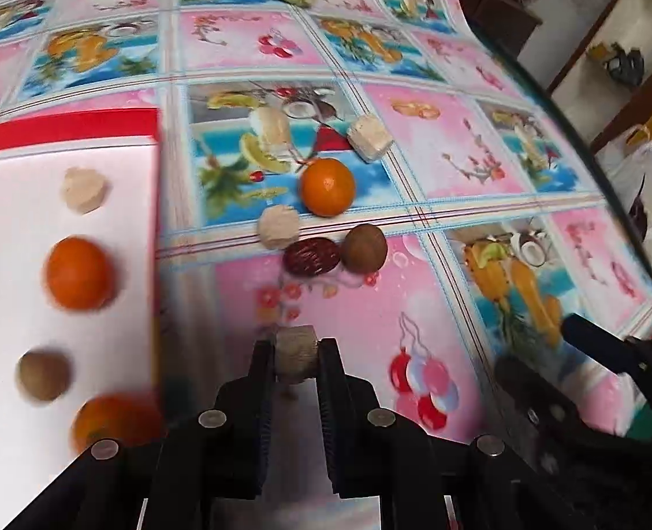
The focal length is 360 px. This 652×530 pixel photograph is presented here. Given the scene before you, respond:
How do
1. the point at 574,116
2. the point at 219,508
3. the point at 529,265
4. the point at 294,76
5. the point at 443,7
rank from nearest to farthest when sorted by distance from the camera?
the point at 219,508 < the point at 529,265 < the point at 294,76 < the point at 443,7 < the point at 574,116

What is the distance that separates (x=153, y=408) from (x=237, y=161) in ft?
0.48

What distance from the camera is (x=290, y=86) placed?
9.73 inches

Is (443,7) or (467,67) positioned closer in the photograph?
(467,67)

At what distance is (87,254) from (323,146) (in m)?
0.16

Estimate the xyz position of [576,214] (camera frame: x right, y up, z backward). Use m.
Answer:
(0.258, 0.049, -0.295)

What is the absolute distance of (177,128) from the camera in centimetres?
20.0

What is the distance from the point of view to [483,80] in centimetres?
37.3

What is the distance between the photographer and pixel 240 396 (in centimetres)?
8.3

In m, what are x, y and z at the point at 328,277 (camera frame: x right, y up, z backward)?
(0.001, -0.006, -0.181)

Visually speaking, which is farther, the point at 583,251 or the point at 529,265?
the point at 583,251

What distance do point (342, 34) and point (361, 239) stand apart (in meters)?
0.28

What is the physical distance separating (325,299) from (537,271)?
171 millimetres

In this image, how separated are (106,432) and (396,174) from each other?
0.22 meters

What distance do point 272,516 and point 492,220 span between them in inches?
9.20

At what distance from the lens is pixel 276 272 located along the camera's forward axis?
174 millimetres

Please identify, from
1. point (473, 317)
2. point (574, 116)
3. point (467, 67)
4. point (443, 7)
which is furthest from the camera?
point (574, 116)

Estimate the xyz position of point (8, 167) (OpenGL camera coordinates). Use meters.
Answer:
(-0.191, 0.059, -0.145)

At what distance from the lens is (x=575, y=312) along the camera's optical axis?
22.8 centimetres

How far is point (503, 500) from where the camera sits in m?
0.05

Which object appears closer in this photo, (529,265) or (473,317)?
(473,317)

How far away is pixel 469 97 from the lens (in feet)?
1.08

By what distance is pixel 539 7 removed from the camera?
1.12 metres
